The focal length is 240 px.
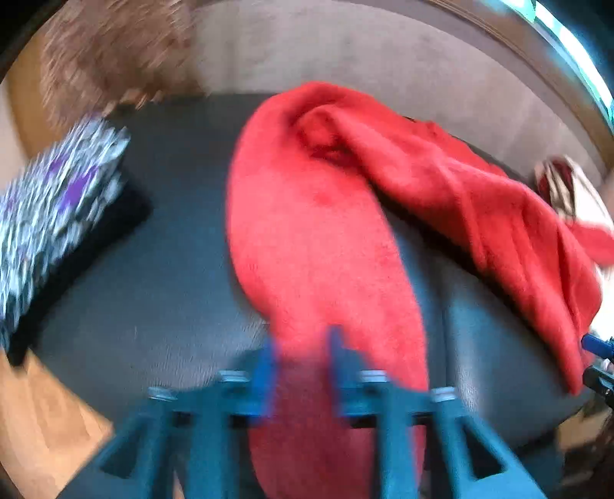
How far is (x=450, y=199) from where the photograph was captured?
150mm

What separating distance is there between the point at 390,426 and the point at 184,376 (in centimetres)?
10.5

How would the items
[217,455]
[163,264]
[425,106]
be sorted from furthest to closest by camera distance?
1. [425,106]
2. [163,264]
3. [217,455]

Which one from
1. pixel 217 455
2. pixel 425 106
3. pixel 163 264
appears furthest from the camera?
pixel 425 106

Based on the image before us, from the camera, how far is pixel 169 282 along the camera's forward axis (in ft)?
0.445

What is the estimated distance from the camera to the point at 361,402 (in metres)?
0.065

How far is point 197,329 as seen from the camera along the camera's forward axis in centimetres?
12.2

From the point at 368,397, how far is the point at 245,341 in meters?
0.077

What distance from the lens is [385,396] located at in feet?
0.209

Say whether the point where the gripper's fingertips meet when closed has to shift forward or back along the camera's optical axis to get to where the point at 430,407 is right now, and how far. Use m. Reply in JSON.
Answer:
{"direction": "back", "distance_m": 0.073}

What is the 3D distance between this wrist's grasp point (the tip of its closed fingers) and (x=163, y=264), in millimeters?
102

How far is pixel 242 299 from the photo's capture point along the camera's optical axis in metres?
0.137

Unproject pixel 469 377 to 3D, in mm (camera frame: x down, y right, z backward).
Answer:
(78, 115, -121)

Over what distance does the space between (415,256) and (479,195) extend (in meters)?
0.083

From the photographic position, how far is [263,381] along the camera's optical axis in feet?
0.251

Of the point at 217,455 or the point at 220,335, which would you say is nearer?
the point at 217,455

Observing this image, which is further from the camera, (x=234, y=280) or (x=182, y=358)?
(x=234, y=280)

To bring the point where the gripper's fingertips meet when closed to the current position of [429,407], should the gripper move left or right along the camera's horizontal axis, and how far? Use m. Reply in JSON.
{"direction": "right", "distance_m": 0.041}

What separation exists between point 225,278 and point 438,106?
0.569 metres

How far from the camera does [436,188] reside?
156 mm

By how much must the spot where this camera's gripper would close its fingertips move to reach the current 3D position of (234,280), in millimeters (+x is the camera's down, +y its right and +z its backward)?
(-25, -42, -12)

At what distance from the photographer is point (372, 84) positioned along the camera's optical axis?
38.8 centimetres

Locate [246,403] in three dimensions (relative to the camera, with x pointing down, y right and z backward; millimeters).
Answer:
(45, -19, -67)

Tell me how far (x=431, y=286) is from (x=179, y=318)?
17.2 cm

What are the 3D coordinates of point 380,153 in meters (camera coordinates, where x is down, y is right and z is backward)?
(-0.094, 0.065, -0.177)

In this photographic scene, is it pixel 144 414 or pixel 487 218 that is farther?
pixel 487 218

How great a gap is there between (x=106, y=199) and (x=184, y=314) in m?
0.114
